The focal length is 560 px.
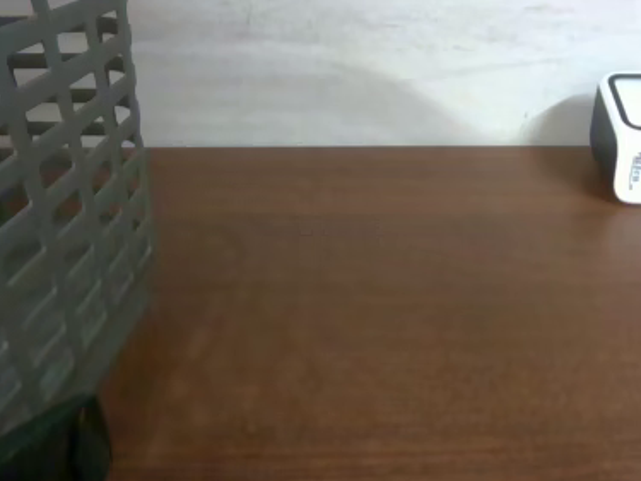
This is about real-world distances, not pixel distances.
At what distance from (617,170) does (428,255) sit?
19.6cm

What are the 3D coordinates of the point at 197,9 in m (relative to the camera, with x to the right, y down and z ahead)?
(-0.125, -0.238, 0.580)

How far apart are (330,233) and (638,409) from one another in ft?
0.883

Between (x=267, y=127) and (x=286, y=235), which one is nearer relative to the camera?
(x=286, y=235)

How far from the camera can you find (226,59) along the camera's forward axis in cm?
60.2

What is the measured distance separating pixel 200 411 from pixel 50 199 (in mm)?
142

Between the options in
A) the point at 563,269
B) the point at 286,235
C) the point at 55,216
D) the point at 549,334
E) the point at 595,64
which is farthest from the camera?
the point at 595,64

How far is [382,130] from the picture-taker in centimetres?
62.0

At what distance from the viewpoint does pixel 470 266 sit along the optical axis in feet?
1.380

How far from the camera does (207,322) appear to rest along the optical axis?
392 millimetres

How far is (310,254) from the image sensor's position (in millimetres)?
455

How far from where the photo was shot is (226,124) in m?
0.639

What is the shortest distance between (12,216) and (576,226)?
406 millimetres

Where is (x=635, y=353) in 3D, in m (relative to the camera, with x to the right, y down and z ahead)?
(0.197, 0.071, 0.329)

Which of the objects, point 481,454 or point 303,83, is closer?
point 481,454

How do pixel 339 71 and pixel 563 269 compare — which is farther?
pixel 339 71

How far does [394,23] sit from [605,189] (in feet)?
0.885

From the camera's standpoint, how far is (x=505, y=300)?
1.257 feet

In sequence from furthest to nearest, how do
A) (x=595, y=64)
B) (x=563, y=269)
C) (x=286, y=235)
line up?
1. (x=595, y=64)
2. (x=286, y=235)
3. (x=563, y=269)

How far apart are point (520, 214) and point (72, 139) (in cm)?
35.9

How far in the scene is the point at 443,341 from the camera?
14.00 inches

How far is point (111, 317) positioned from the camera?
0.341m

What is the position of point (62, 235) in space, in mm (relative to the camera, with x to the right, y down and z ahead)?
(-120, -3, 276)
